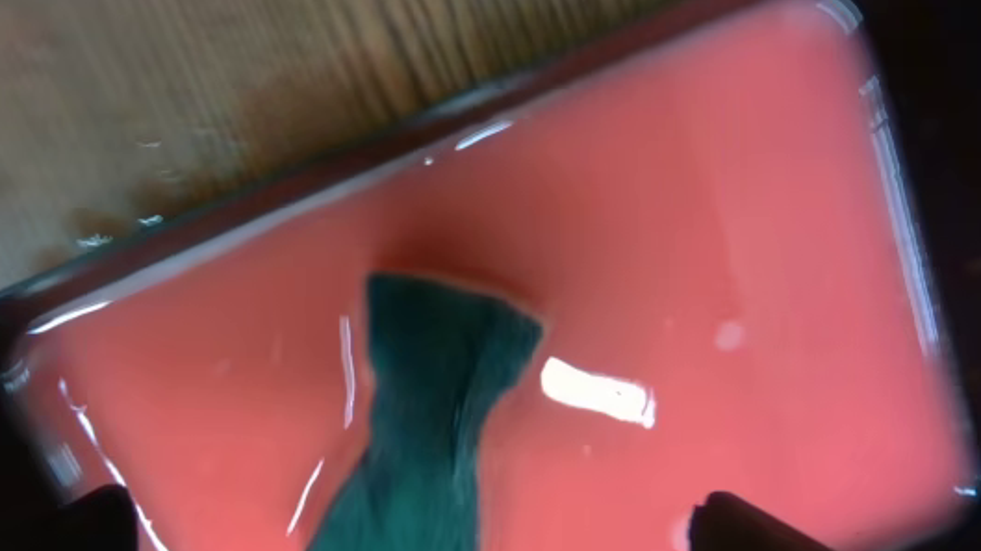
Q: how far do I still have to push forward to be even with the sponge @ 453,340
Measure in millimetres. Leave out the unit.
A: 62
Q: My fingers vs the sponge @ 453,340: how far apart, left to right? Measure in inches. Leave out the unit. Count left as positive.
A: -0.4
